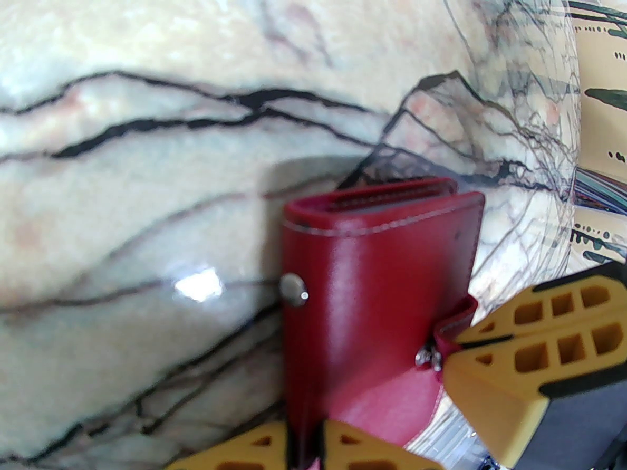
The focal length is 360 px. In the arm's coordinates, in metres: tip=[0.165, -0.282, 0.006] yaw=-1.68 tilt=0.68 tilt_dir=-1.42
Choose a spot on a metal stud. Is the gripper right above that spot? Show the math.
Metal stud: at (293, 291)
Where the gripper would land: (283, 419)
Offset right in the image ≈ -0.005 m, after correcting for the viewing angle (in raw pixels, the point is right of the landing spot)
Offset up in the image ≈ 0.045 m
Image right, in the arm's axes = (cos(yaw), sin(yaw)) = (cos(-1.68), sin(-1.68)) = (-0.109, -0.994)
Image up, in the arm's axes = (-sin(yaw), cos(yaw)) = (0.994, -0.109)
Move = offset right × image right + offset up × image up = -0.005 × (-0.109, -0.994) + 0.045 × (0.994, -0.109) = (0.045, 0.000) m
Target = tip + move = (0.165, -0.282) + (0.045, 0.000) = (0.210, -0.282) m
Distance to move = √(0.045² + 0.000²) = 0.045 m
Lined up (within 0.02 m)? 0.045 ≥ 0.02, so no
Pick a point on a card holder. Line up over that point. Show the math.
Card holder: at (369, 296)
Where the gripper would land: (283, 419)
Offset right in the image ≈ 0.012 m
Offset up in the image ≈ 0.042 m
Image right, in the arm's axes = (cos(yaw), sin(yaw)) = (cos(-1.68), sin(-1.68)) = (-0.109, -0.994)
Image up, in the arm's axes = (-sin(yaw), cos(yaw)) = (0.994, -0.109)
Move = offset right × image right + offset up × image up = 0.012 × (-0.109, -0.994) + 0.042 × (0.994, -0.109) = (0.040, -0.017) m
Target = tip + move = (0.165, -0.282) + (0.040, -0.017) = (0.205, -0.299) m
Distance to move = √(0.040² + (-0.017)²) = 0.043 m
Already lined up (within 0.02 m)? 0.043 ≥ 0.02, so no
